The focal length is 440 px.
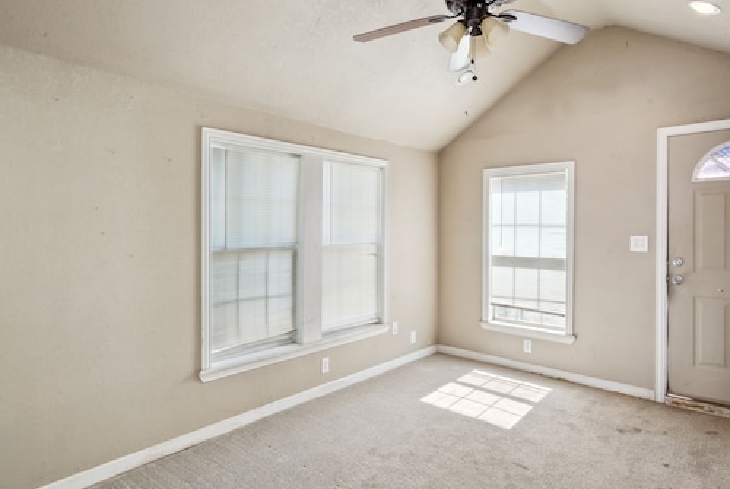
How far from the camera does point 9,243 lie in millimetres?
2283

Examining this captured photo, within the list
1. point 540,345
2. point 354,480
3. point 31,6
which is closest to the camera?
point 31,6

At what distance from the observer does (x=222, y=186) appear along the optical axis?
123 inches

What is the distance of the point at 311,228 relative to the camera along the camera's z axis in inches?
145

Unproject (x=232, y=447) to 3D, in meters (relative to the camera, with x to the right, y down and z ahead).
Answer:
(-0.84, 1.30, 2.94)

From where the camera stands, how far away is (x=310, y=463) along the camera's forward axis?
2718 millimetres

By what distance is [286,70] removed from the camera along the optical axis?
2.97m

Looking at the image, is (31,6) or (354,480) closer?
(31,6)

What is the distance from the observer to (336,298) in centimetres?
400

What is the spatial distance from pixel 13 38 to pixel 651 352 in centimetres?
467

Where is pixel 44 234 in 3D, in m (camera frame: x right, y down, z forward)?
(-1.65, -0.06, 2.38)

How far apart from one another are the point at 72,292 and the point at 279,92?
5.85ft

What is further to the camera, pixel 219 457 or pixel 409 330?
pixel 409 330

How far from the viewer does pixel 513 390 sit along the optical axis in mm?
3804

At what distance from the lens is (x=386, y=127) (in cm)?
406

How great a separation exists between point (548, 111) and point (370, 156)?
175 centimetres

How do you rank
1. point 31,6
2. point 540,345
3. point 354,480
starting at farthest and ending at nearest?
point 540,345
point 354,480
point 31,6

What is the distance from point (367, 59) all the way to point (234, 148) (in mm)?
1146

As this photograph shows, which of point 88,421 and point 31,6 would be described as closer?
point 31,6

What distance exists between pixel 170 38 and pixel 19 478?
240cm

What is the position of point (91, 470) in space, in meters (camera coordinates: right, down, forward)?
(-1.50, 1.24, 2.56)

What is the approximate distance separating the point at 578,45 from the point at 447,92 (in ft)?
4.15

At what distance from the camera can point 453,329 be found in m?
4.88
